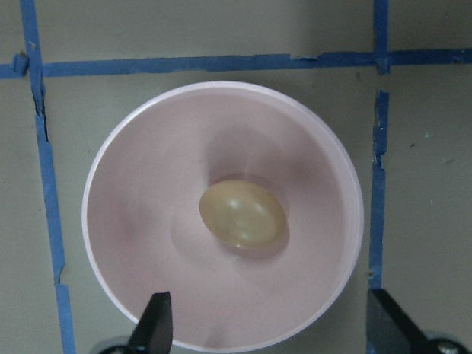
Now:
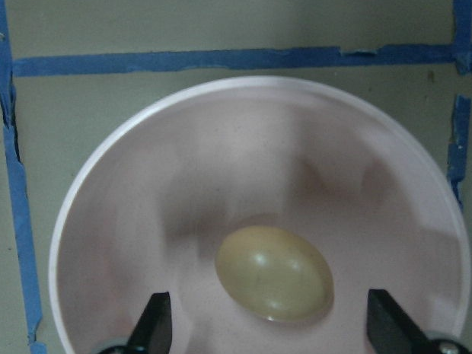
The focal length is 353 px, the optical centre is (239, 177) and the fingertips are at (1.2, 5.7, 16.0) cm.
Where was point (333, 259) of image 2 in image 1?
[286, 204]
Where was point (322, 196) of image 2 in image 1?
[277, 163]
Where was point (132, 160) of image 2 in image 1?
[137, 139]
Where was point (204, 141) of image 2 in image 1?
[188, 125]
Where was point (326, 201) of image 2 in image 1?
[280, 166]
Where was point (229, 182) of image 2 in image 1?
[208, 155]
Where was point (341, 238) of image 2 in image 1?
[291, 192]
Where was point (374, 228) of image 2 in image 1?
[313, 186]
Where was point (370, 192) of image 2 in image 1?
[309, 162]
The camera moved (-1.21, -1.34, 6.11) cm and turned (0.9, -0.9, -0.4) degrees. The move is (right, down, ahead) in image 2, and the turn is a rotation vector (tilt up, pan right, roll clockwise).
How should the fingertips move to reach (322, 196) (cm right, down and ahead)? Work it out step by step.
Match in image 1: (277, 163)
Lens distortion: small
With the camera's turn undone = (277, 163) rotated by (-0.9, 0.9, 0.4) degrees = (283, 169)
Shift in x = 283 - 322 = -39 px
Pixels from centre = 283 - 239 = 44 px
Depth = (focal length * move right - pixels from centre * move ahead) / shift = (353 * (-1.21) - 44 * 6.11) / (-39) = (-427.13 - 268.84) / (-39) = -695.97 / (-39) = 17.8 cm
Right of the camera = (x - centre x) * depth / focal length = (322 - 239) * 17.8 / 353 = 4.2 cm
Down from the camera = (y - centre y) * depth / focal length = (196 - 177) * 17.8 / 353 = 1.0 cm
From the fingertips = (right, down, depth) - fingertips = (4.2, 1.0, 17.8) - (1.2, 5.7, 16.0) = (3.0, -4.7, 1.8) cm
If I closed now, would that point be between the fingertips? no
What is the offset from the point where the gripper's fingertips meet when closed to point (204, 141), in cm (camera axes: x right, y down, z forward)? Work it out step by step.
Match in image 1: (188, 125)
Lens distortion: small, but the point shifts too little to triangulate reliably
Depth by eye ~ 16.6 cm
Right of the camera = (x - centre x) * depth / focal length = (204 - 239) * 16.6 / 353 = -1.6 cm
Down from the camera = (y - centre y) * depth / focal length = (141 - 177) * 16.6 / 353 = -1.7 cm
From the fingertips = (right, down, depth) - fingertips = (-1.6, -1.7, 16.6) - (1.2, 5.7, 16.0) = (-2.8, -7.4, 0.6) cm
If I closed now, would that point be between the fingertips? no
